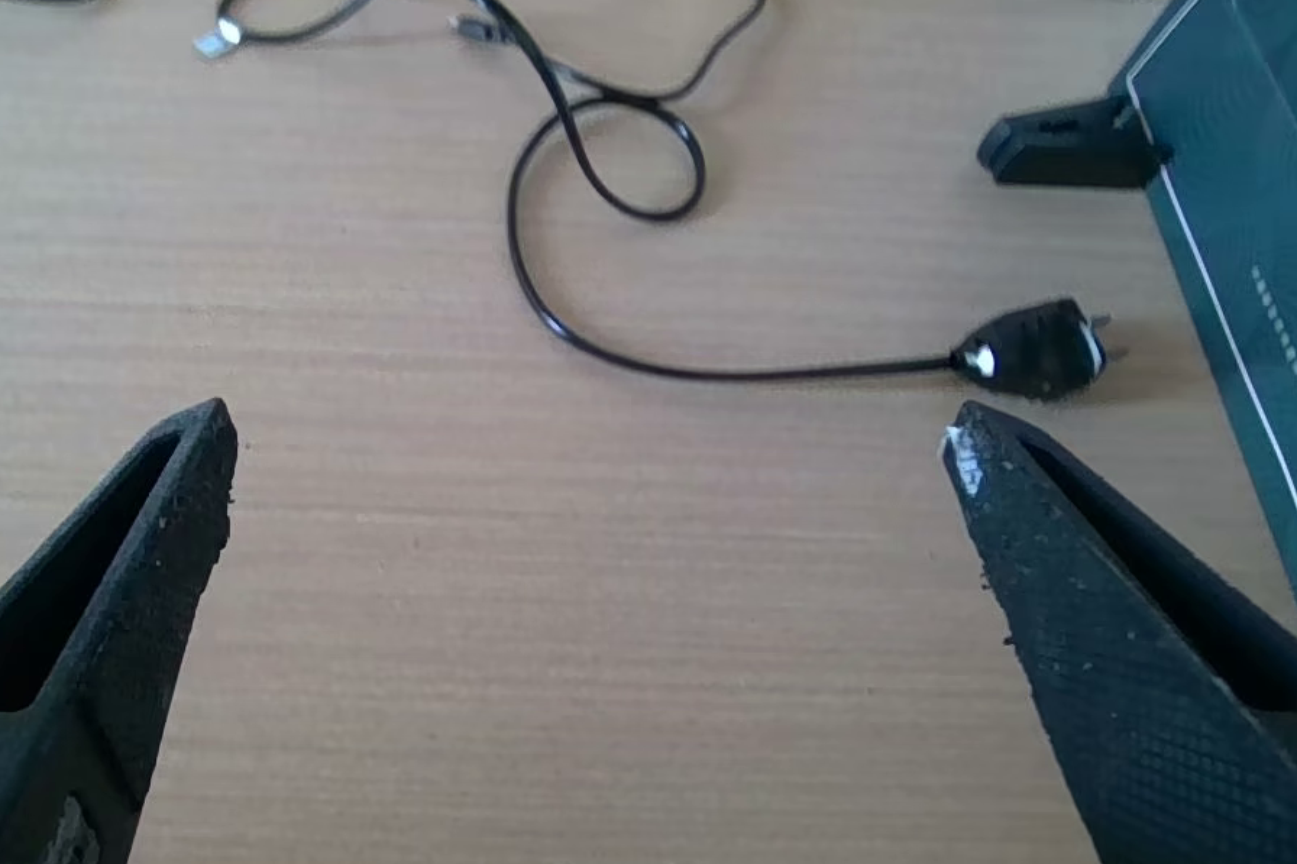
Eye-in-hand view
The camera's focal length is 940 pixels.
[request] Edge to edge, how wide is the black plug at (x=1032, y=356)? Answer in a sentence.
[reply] Edge to edge, the black plug at (x=1032, y=356) spans 0.030 meters.
